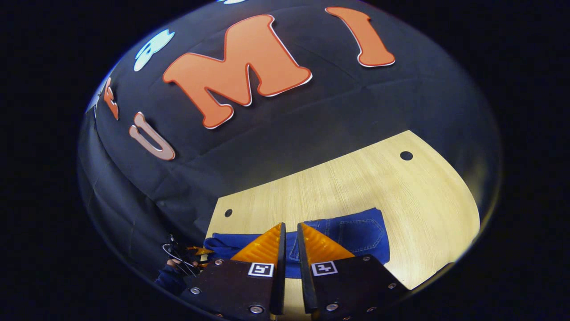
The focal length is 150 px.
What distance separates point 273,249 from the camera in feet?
0.308

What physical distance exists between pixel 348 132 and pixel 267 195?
447mm

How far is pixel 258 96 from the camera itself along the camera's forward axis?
0.342m

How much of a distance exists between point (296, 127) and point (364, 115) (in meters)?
0.251

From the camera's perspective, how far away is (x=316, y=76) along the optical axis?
30.7 centimetres

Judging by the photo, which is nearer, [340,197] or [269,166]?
[340,197]

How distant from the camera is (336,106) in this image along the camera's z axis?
0.388 m

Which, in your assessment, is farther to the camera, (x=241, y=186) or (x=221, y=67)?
(x=241, y=186)

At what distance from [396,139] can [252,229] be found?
2.524 feet

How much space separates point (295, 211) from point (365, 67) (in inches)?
23.12

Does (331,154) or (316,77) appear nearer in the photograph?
(316,77)

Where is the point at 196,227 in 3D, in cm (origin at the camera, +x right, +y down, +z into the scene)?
(-55.7, 44.4, 67.9)

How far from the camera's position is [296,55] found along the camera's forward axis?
10.06 inches

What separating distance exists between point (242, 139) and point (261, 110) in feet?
0.433

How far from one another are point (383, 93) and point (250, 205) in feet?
2.442

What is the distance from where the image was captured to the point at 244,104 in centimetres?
35.4

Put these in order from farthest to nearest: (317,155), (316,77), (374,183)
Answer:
(317,155) → (374,183) → (316,77)

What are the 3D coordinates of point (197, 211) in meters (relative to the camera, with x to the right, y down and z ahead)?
(-0.549, 0.337, 0.720)

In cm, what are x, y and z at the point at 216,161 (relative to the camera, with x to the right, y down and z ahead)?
(-27.6, -1.4, 51.6)

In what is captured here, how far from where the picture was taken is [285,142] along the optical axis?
48.6 centimetres

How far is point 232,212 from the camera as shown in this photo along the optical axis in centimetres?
62.2

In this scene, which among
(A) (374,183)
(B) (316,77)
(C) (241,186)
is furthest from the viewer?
(C) (241,186)

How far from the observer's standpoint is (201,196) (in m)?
0.693
